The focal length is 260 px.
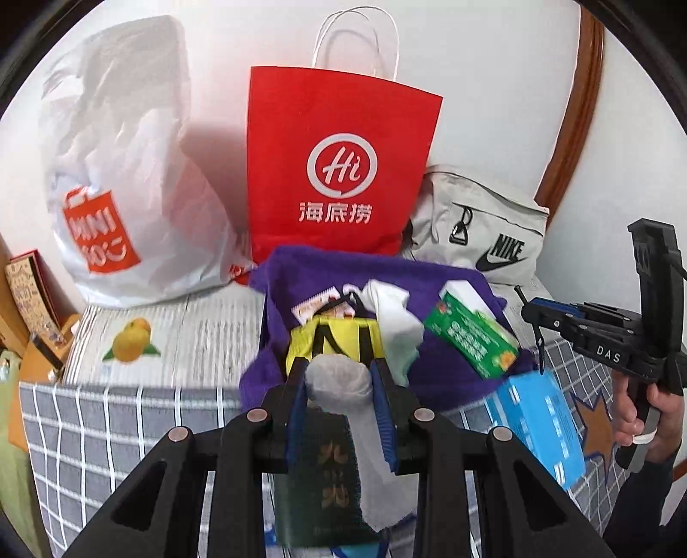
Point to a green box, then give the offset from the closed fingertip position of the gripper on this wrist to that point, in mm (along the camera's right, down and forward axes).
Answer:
(472, 335), offset (164, 11, 161)

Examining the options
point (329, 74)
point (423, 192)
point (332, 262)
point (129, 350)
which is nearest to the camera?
point (329, 74)

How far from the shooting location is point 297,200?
0.31 m

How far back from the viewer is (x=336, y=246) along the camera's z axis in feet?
1.22

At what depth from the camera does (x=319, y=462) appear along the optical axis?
154mm

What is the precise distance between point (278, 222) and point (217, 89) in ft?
0.77

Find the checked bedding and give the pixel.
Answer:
[107,425]

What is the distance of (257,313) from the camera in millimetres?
313

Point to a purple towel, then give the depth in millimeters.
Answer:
[430, 275], 387 millimeters

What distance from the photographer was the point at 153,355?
0.789 ft

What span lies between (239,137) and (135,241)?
0.760ft

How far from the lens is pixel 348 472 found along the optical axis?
152 mm

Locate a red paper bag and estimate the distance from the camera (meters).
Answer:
(339, 163), 0.282 meters

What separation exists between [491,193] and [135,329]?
56.3 cm

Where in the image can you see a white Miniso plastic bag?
(120, 180)

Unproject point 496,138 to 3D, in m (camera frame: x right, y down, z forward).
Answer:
(0.336, -0.342, 0.413)

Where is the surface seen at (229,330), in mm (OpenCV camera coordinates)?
(-128, 38, 288)

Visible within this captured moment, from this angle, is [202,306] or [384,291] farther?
[202,306]

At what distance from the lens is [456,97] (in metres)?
0.34

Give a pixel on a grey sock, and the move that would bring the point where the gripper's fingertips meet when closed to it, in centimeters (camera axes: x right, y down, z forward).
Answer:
(344, 382), offset (0.2, 0.0, -2.5)

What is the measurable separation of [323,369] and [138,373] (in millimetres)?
246

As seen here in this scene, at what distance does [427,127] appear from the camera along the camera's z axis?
26.2 centimetres
